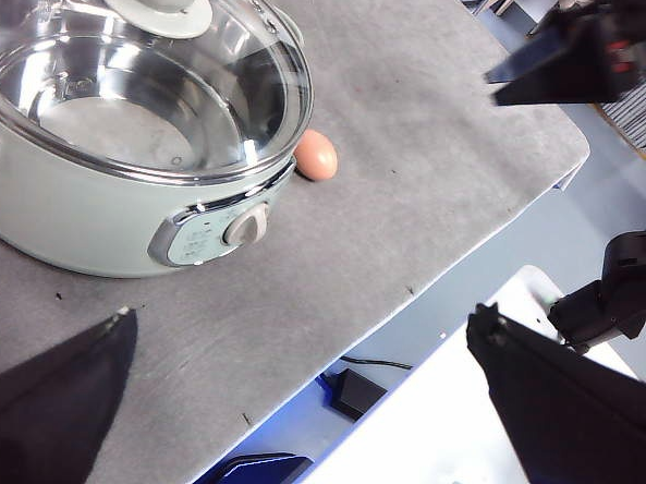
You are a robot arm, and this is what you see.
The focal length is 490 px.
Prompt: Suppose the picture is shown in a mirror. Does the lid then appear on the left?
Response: no

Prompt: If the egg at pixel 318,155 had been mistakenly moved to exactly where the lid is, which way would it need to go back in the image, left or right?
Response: right

